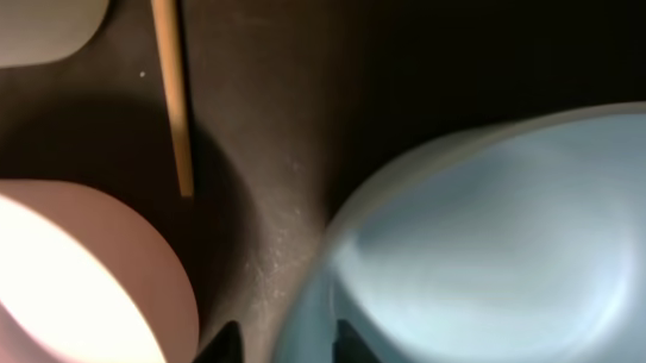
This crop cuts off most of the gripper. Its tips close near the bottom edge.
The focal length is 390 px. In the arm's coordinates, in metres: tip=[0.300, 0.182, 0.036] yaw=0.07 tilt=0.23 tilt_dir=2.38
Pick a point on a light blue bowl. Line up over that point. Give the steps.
Light blue bowl: at (491, 268)
Going straight down, the gripper lands at: (302, 280)
Gap right in the picture ≈ 0.058 m
Gap up in the picture ≈ 0.012 m
Picture right, in the arm's axes = (cos(yaw), sin(yaw)) = (cos(0.07), sin(0.07)) = (0.998, 0.070)
Picture up, in the arm's axes = (-sin(yaw), cos(yaw)) = (-0.070, 0.998)
Move = gap right * picture right + gap up * picture up = 0.058 * (0.998, 0.070) + 0.012 * (-0.070, 0.998) = (0.057, 0.016) m
New position = tip + move = (0.300, 0.182) + (0.057, 0.016) = (0.357, 0.198) m
Distance to move = sqrt(0.057^2 + 0.016^2) = 0.059 m
Lined up before the move (within 0.02 m)? 0.059 >= 0.02, so no
